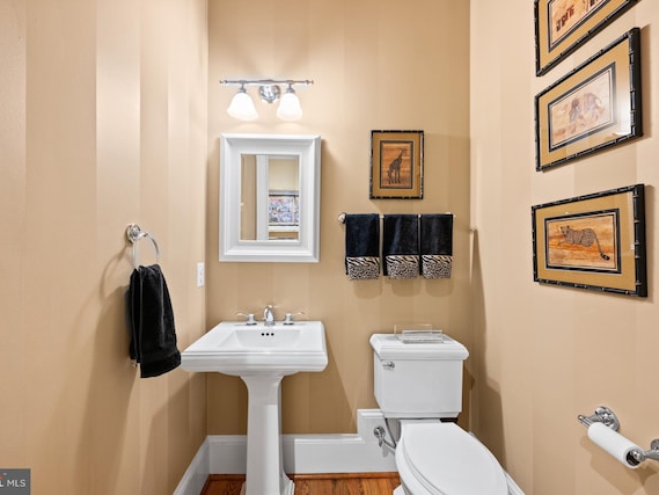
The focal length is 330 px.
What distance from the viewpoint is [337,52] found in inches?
74.7

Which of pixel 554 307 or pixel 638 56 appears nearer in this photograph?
pixel 638 56

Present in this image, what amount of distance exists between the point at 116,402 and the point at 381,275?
1.34 metres

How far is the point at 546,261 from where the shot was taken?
4.34ft

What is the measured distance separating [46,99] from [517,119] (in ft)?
5.63

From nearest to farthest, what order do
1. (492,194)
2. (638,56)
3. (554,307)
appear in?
1. (638,56)
2. (554,307)
3. (492,194)

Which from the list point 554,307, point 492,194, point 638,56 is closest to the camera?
point 638,56

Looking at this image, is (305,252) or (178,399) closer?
(178,399)

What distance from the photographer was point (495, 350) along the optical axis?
66.1 inches

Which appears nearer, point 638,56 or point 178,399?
point 638,56

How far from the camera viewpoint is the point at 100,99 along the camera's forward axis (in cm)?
95

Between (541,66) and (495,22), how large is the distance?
53 centimetres

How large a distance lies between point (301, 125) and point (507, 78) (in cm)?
106

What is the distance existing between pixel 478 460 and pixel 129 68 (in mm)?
1861

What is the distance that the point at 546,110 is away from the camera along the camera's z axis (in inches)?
52.2

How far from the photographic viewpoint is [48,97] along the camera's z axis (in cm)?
78

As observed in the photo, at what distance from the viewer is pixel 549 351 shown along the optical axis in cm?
131

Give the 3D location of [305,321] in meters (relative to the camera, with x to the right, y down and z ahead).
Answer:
(-0.14, 0.42, 1.87)

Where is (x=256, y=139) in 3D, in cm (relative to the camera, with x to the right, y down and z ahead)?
(-41, -61, 184)

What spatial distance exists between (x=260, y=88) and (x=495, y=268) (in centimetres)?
159

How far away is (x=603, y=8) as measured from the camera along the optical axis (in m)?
1.06

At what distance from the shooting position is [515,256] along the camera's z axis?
4.99 ft

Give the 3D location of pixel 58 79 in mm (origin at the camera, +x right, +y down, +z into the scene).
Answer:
(-685, -424, 811)
